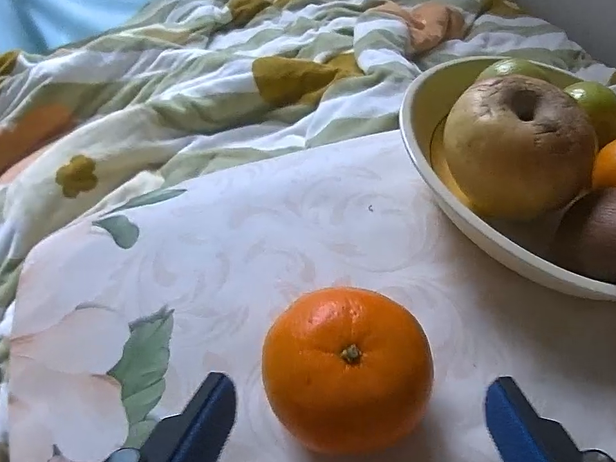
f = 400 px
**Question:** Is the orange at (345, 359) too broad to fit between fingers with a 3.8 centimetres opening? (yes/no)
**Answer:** yes

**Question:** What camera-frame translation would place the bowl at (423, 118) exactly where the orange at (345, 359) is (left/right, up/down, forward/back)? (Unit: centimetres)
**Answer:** 4.0 centimetres to the left, 11.4 centimetres down, 10.0 centimetres back

